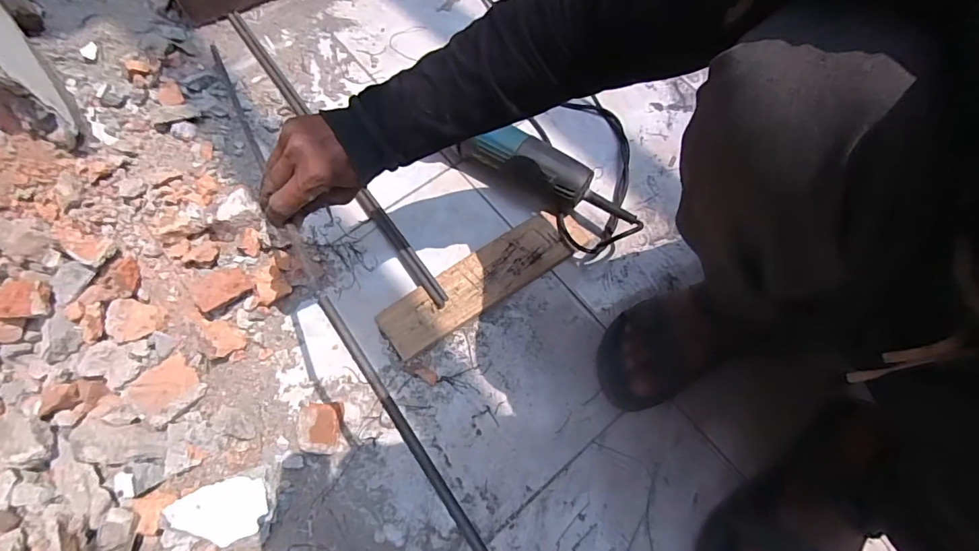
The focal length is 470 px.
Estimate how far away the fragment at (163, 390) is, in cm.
53.7
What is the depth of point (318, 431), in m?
0.499
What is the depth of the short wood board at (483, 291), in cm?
60.8
